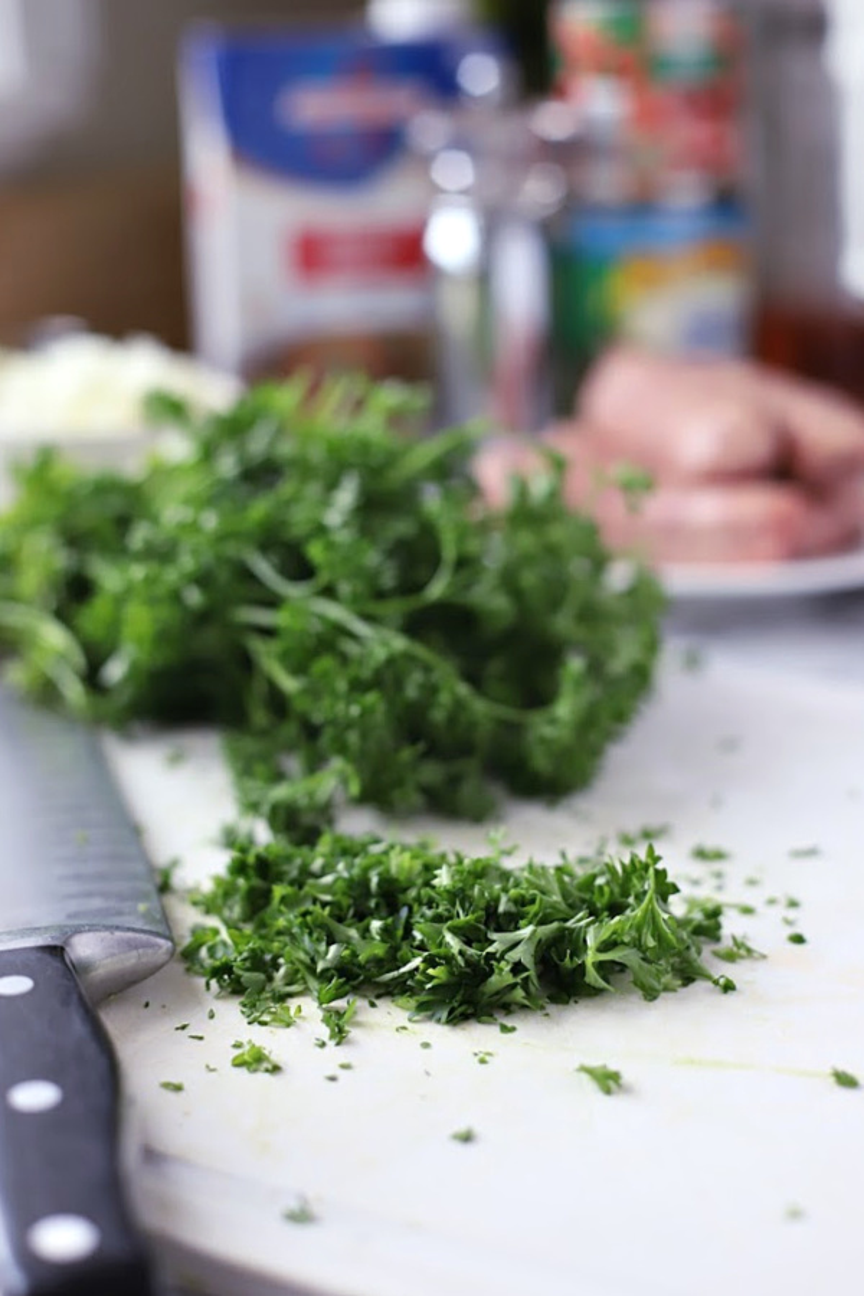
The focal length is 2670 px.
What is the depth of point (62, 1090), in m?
0.539
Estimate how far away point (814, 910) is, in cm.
64.1
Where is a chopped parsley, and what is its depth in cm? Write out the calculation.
Pixel: (444, 930)
Edge pixels: (193, 930), (720, 930)
Size in pixels = 720 - 193 = 527 px
Actual size ~ 12.0 cm
Distance = focal length * actual size / size in pixels = 2670 * 12.0 / 527 = 60.8 cm
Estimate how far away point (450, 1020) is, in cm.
59.6
